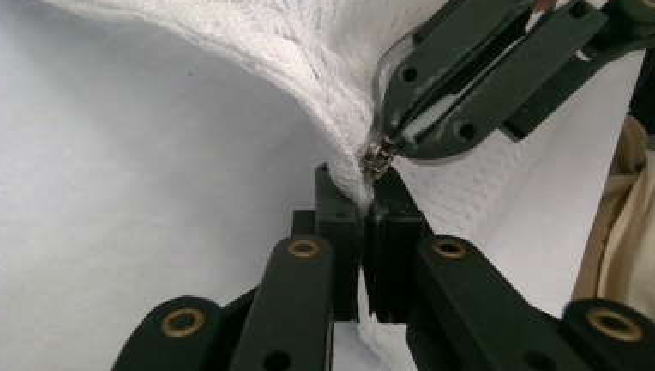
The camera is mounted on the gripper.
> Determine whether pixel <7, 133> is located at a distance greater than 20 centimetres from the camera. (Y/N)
N
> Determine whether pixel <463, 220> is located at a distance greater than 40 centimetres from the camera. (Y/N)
N
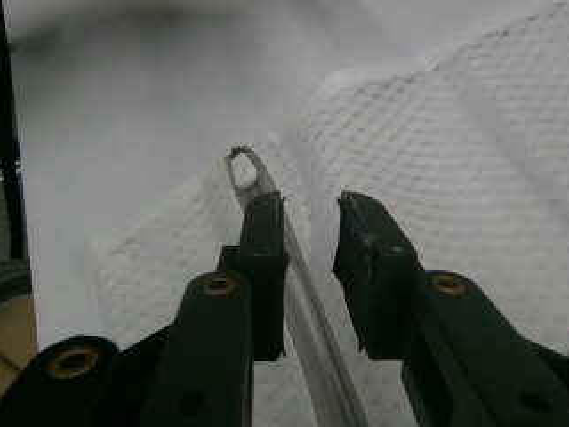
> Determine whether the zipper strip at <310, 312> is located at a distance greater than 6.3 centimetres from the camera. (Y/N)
Y
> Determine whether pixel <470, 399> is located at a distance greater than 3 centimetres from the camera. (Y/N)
Y
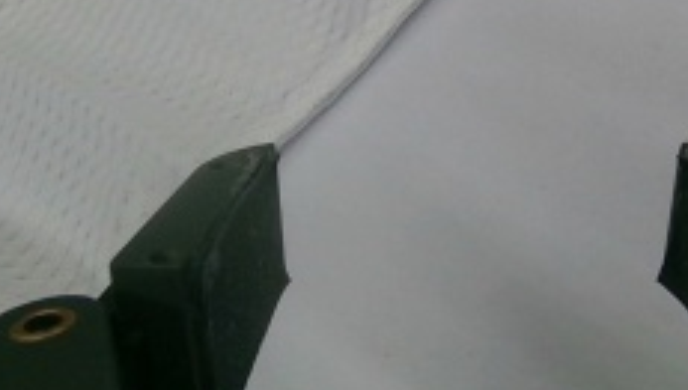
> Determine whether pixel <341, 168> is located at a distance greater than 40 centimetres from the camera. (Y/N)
N
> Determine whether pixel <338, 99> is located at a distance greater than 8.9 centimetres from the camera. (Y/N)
Y
